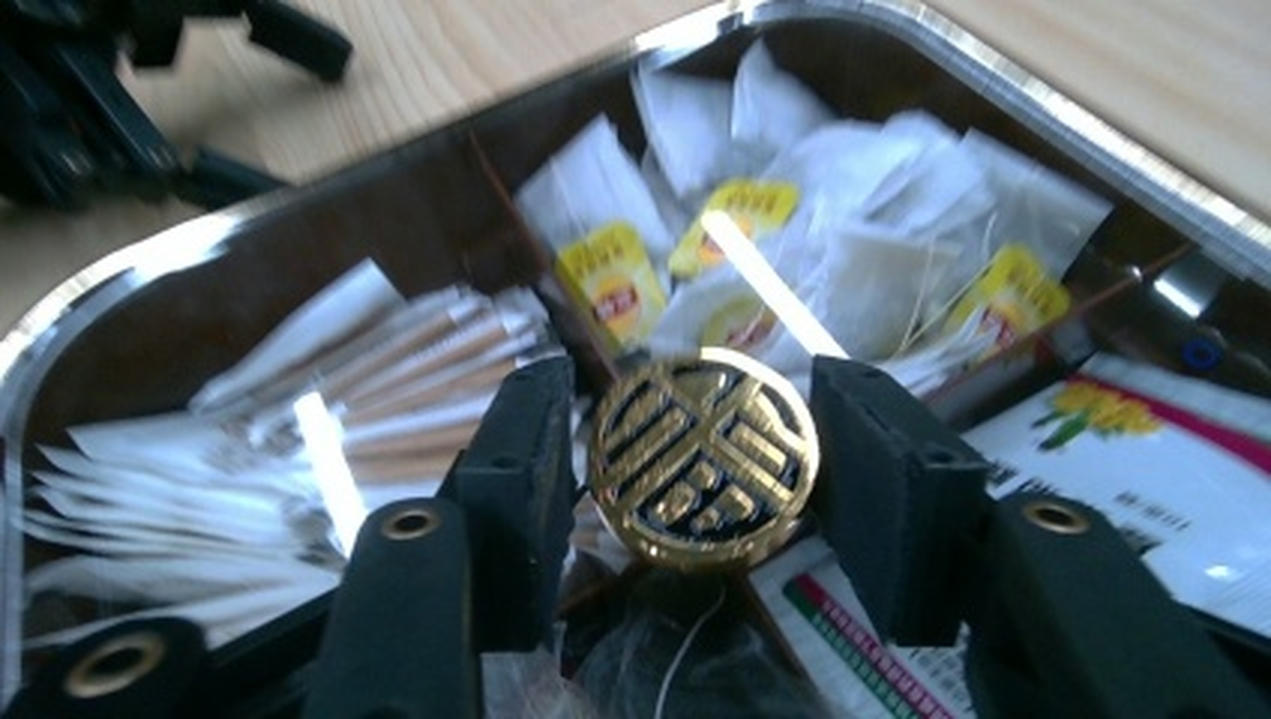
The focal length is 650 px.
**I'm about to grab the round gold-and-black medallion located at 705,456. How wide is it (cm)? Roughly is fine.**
It's about 3 cm across.

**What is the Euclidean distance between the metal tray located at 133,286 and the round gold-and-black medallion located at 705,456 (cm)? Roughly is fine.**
About 15 cm apart.

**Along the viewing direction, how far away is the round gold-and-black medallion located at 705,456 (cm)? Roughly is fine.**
Approximately 9 cm.

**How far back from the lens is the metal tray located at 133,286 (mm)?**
I'd estimate 160 mm.

